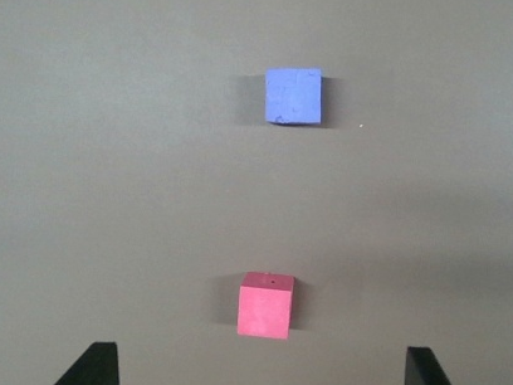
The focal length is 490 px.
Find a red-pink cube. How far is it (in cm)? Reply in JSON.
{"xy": [265, 305], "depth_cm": 56.7}
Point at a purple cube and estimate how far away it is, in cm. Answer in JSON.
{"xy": [296, 94], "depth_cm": 54.1}
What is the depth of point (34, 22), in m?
0.600
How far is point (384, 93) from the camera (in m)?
0.589
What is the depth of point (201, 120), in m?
0.604
